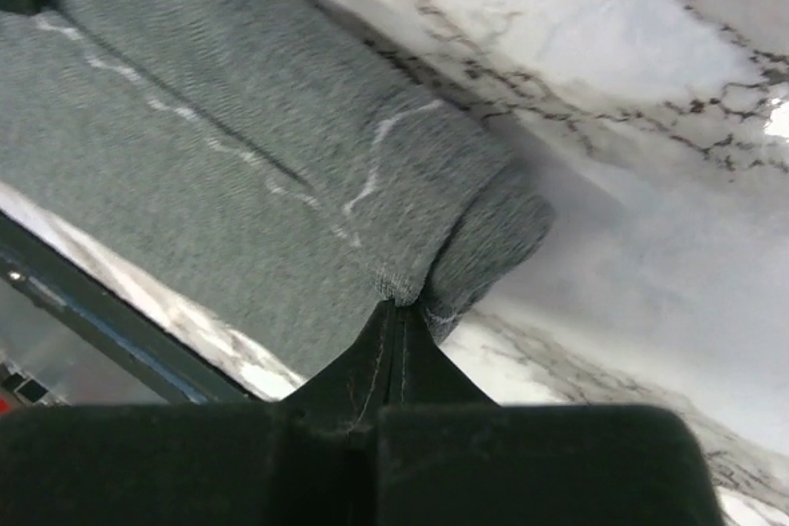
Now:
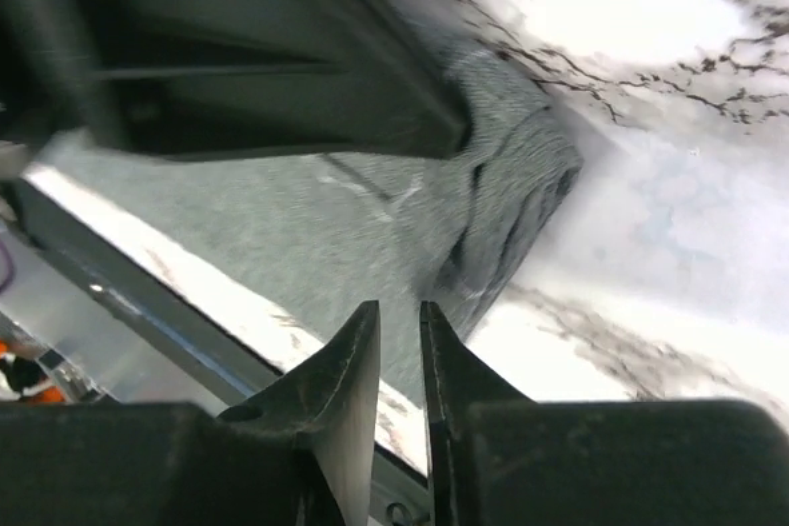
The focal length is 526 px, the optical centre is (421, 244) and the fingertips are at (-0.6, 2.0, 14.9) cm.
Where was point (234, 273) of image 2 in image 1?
[170, 278]
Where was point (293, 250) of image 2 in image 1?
[235, 259]
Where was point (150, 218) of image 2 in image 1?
[73, 213]
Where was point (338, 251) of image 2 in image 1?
[286, 264]
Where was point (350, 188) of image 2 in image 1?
[302, 200]
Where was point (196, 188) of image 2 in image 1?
[127, 186]
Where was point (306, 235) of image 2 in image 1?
[250, 246]
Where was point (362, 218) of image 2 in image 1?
[315, 233]
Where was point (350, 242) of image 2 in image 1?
[300, 256]
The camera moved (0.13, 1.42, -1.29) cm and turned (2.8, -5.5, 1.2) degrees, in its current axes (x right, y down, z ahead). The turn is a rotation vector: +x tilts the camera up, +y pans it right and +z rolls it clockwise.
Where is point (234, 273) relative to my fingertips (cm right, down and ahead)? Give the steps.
In image 1: (170, 278)
Lens distortion: small
With the camera's turn undone = (170, 278) rotated by (-2.8, 5.5, -1.2) degrees = (229, 307)
Parallax in y = 307 − 273 = 34 px
Pixels from centre = 307 − 244 = 63 px
Depth = (focal length × move down − pixels from centre × move ahead) / parallax = (526 × 1.42 − 63 × (-1.29)) / 34 = (746.92 − (-81.27)) / 34 = 828.19 / 34 = 24.4 cm
Right of the camera = (x − centre x) × depth / focal length = (234 − 421) × 24.4 / 526 = -8.7 cm
Down from the camera = (y − centre y) × depth / focal length = (273 − 244) × 24.4 / 526 = 1.3 cm
From the fingertips = (right, down, depth) − fingertips = (-8.7, 1.3, 24.4) − (-0.6, 2.0, 14.9) = (-8.1, -0.7, 9.5) cm
Between the fingers? no
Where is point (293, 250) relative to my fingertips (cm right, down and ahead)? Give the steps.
In image 1: (235, 259)
Lens distortion: small
With the camera's turn undone = (235, 259) rotated by (-2.8, 5.5, -1.2) degrees = (290, 287)
Parallax in y = 287 − 250 = 37 px
Pixels from centre = 287 − 244 = 43 px
Depth = (focal length × move down − pixels from centre × move ahead) / parallax = (526 × 1.42 − 43 × (-1.29)) / 37 = (746.92 − (-55.47)) / 37 = 802.39 / 37 = 21.7 cm
Right of the camera = (x − centre x) × depth / focal length = (293 − 421) × 21.7 / 526 = -5.3 cm
Down from the camera = (y − centre y) × depth / focal length = (250 − 244) × 21.7 / 526 = 0.2 cm
From the fingertips = (right, down, depth) − fingertips = (-5.3, 0.2, 21.7) − (-0.6, 2.0, 14.9) = (-4.7, -1.8, 6.8) cm
Between the fingers? no
